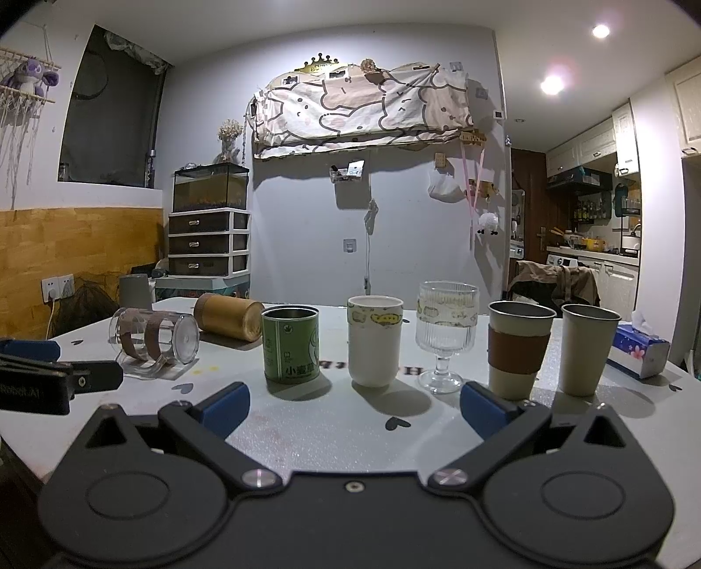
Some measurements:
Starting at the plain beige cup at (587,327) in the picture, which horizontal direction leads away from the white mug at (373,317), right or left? Right
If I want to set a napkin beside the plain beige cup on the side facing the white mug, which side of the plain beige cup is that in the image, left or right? Left
